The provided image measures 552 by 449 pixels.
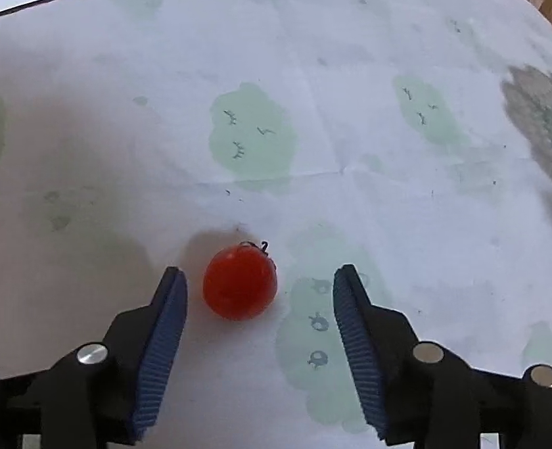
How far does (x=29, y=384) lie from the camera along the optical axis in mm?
73

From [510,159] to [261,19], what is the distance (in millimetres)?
202

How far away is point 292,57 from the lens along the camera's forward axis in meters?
0.245

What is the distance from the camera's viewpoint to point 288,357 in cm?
14.9

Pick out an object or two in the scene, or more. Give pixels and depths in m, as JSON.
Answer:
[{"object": "pale patterned tablecloth", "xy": [330, 55], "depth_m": 0.254}, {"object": "small red tomato", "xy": [239, 282], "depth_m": 0.142}]

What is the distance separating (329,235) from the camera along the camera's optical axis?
182 millimetres

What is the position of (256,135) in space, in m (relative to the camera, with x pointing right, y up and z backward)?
(-0.010, 0.045, -0.203)

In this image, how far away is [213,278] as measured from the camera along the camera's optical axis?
14.3 cm

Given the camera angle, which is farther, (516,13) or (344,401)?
(516,13)

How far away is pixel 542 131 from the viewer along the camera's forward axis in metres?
0.275

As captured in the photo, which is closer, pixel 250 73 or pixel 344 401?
pixel 344 401

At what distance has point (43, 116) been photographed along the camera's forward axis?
0.179 metres

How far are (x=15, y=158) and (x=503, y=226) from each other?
0.860 ft

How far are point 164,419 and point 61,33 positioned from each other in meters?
0.232

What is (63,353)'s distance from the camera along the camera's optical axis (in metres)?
0.128

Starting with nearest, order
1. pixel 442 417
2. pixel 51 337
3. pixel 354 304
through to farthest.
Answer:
pixel 442 417, pixel 354 304, pixel 51 337

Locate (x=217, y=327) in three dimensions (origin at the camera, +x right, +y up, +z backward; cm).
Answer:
(-2.2, -3.9, -14.9)

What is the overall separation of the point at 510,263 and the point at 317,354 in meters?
0.123
